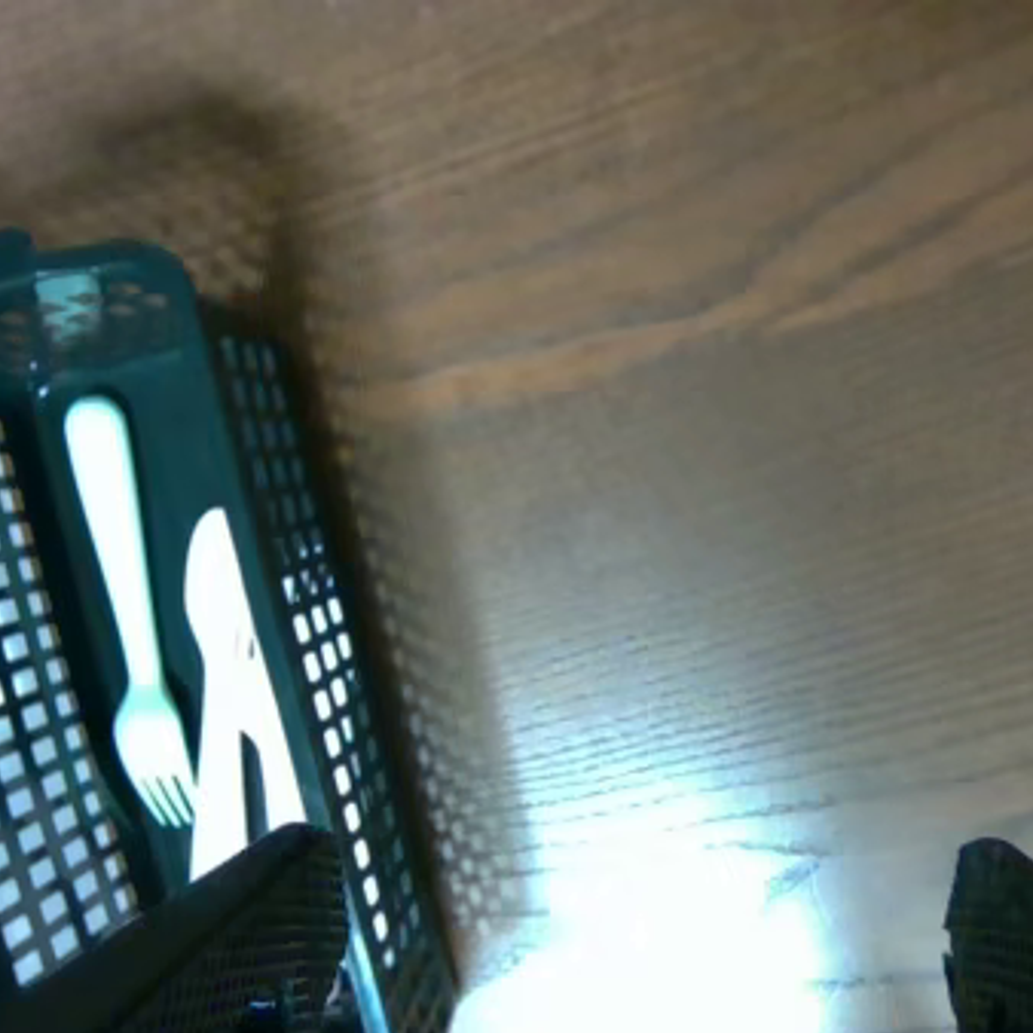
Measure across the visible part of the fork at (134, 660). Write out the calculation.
Real size: about 15.6 cm
Edge pixels: (84, 398), (166, 824)
Size in pixels = sqrt((166 - 84)^2 + (824 - 398)^2) = 434 px
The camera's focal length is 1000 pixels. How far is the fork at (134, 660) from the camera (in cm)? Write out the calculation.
Distance = focal length * real size / size in pixels = 1000 * 15.6 / 434 = 35.9 cm
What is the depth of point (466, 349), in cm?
34.0
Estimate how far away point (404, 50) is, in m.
0.33
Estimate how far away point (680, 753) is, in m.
0.35
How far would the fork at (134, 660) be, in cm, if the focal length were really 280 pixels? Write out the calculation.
Distance = focal length * real size / size in pixels = 280 * 15.6 / 434 = 10.1 cm
